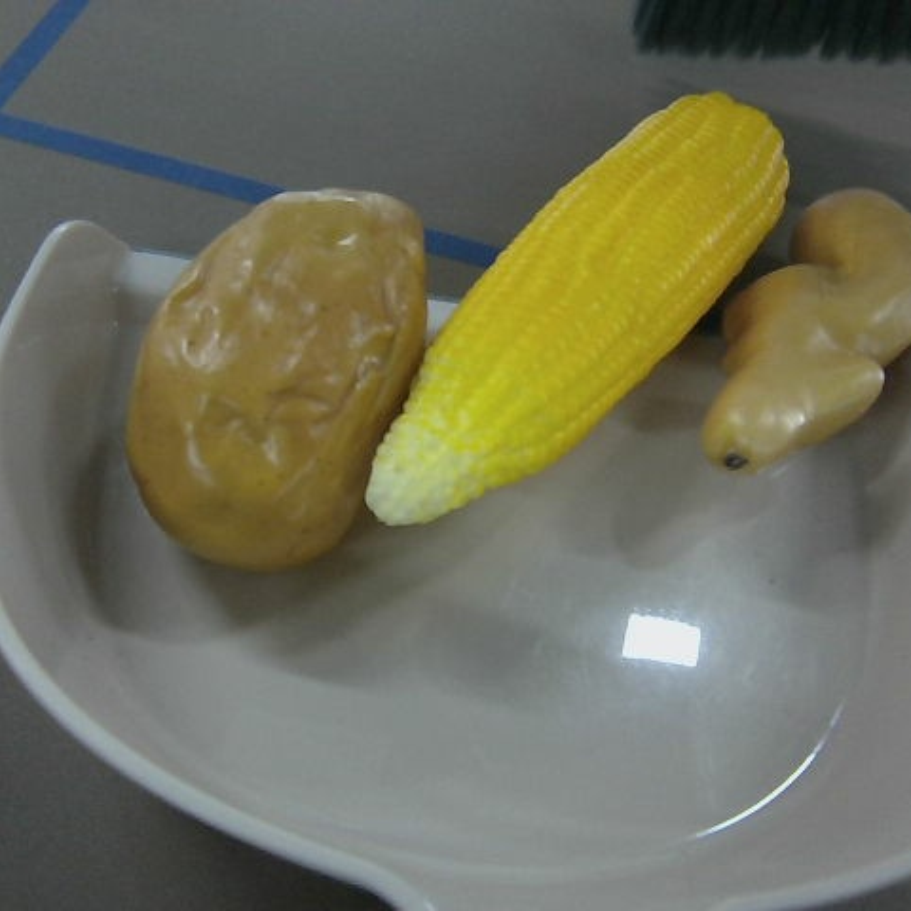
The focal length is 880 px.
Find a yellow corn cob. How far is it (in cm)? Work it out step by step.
Position in the image: (606, 279)
Edges: (506, 250), (637, 382)
Span in pixels = sqrt((637 - 506)**2 + (382 - 250)**2) = 186 px
Actual span ~ 4.5 cm
Distance = focal length * actual span / span in pixels = 880 * 4.5 / 186 = 21.3 cm
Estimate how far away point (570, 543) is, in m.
0.223
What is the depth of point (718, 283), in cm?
23.1
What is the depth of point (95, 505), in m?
0.213
